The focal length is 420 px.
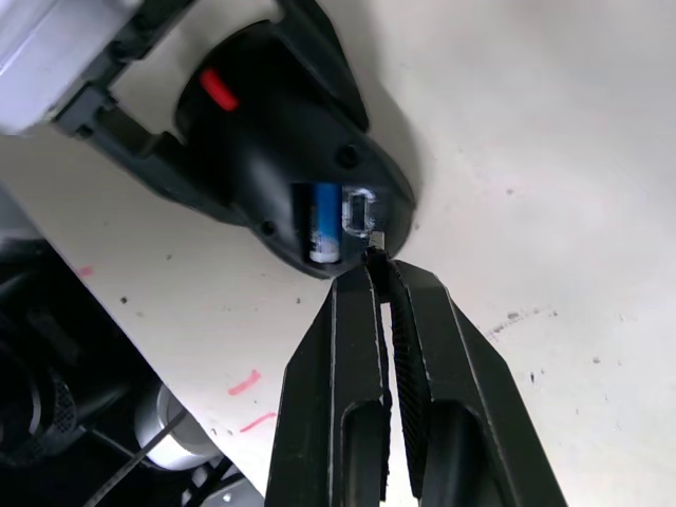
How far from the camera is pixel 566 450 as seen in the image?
18.2 cm

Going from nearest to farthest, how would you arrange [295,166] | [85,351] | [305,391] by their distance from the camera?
1. [305,391]
2. [295,166]
3. [85,351]

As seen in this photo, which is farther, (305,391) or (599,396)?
(599,396)

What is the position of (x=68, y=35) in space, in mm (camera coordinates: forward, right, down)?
(89, -58, -47)

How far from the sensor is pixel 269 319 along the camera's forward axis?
0.647 feet

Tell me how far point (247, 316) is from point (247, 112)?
0.095m

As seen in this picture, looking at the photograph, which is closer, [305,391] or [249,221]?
[305,391]

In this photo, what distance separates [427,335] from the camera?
0.068 meters

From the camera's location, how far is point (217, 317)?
0.202m

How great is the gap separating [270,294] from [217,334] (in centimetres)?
3.7

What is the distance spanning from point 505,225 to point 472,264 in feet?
0.067

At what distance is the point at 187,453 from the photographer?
1.114 ft

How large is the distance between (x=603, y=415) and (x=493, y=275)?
0.079m

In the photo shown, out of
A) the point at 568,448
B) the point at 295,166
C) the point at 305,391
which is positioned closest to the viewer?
the point at 305,391

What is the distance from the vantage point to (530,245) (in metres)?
0.164

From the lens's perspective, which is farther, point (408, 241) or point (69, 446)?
point (69, 446)

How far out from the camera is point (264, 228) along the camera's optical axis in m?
0.164

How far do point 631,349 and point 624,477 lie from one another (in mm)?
62

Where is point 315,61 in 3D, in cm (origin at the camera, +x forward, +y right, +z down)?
(13.6, -0.7, -6.2)

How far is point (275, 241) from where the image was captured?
16.5cm

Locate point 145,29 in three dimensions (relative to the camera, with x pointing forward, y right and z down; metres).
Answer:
(0.114, -0.053, -0.062)

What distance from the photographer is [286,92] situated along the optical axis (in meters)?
0.148

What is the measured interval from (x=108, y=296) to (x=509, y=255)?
7.60 inches
